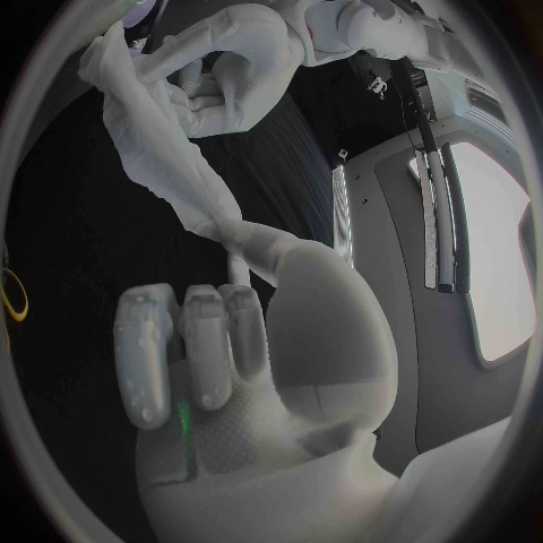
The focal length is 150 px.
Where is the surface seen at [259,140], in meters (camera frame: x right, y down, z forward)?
(-0.054, -0.772, 0.972)

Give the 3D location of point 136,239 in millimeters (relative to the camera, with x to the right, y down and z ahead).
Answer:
(-402, -79, 365)

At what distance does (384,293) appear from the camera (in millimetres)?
1148

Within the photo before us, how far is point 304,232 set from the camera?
128.2cm

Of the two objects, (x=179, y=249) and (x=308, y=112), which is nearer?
(x=179, y=249)

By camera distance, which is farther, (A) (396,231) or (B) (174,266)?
(A) (396,231)

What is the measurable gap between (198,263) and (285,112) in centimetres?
181.4

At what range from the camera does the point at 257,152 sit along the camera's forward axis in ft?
3.07

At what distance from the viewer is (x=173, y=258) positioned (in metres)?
0.46

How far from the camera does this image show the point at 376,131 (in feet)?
5.68

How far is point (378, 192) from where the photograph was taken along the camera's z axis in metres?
1.59

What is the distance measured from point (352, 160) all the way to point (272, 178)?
224.2 centimetres

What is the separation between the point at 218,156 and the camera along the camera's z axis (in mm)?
684

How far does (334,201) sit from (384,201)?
81.7cm

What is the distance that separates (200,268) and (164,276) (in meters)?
0.14

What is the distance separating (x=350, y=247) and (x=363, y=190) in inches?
31.96

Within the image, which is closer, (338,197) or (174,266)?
(174,266)

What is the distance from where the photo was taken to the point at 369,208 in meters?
1.63

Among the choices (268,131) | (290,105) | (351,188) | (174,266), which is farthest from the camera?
(351,188)

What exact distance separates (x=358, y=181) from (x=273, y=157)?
1.67m

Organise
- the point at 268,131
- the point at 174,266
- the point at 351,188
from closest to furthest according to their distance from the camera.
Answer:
1. the point at 174,266
2. the point at 268,131
3. the point at 351,188

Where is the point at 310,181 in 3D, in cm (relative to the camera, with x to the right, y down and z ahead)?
(49.6, -81.7, 158.4)

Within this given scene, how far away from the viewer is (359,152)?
212.4 cm
